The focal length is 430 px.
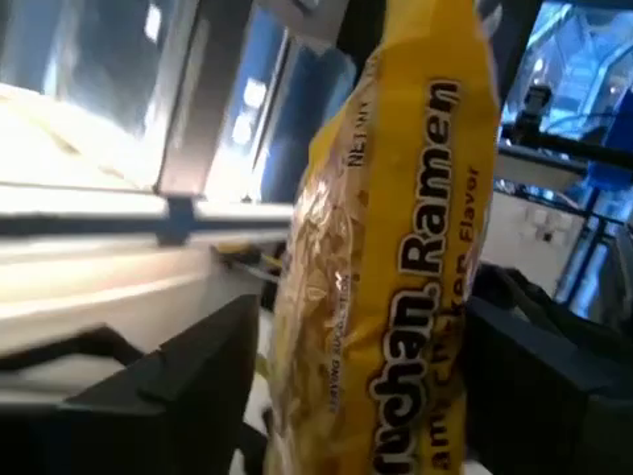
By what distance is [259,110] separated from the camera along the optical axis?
8.011ft

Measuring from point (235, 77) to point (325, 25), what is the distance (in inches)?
68.34

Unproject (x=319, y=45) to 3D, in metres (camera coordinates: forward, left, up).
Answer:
(2.728, -0.021, 1.230)

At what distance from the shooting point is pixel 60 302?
7.479 feet

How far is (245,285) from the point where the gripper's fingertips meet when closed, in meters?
3.862

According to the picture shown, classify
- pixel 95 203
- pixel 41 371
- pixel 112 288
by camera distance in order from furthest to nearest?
pixel 112 288 > pixel 95 203 > pixel 41 371

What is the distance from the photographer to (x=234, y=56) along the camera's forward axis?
6.861ft

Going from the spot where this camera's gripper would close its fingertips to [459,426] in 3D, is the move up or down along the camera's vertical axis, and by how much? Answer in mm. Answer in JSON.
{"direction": "down", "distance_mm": 22}

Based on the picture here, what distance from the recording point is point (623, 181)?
8.785 ft

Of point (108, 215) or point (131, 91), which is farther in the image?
point (131, 91)

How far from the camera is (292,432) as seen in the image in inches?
4.18

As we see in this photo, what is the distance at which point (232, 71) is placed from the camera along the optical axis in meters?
2.132

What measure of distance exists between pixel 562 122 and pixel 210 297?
3.057 m

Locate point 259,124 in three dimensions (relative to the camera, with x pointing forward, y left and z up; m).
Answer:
(2.493, 0.335, 0.660)

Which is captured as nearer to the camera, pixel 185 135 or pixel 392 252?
pixel 392 252

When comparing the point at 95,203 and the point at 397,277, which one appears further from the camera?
the point at 95,203

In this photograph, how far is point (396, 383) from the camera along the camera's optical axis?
8.8 cm

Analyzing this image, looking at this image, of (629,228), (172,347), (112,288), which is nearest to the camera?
(172,347)

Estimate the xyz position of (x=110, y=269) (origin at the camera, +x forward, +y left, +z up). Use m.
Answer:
(2.488, 1.214, -0.190)

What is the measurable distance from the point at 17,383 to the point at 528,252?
2999 mm

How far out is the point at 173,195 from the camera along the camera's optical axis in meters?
1.695

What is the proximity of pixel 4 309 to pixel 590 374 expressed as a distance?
8.258 ft

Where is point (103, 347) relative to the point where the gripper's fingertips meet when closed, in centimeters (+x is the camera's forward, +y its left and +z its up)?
(70.8, 42.2, -19.5)

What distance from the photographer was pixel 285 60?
246.3 cm

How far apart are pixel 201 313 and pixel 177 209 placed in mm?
1980

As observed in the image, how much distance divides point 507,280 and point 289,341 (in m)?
0.149

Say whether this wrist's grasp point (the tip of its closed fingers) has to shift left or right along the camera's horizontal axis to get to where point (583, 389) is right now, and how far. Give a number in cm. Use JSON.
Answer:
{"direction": "right", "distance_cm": 2.8}
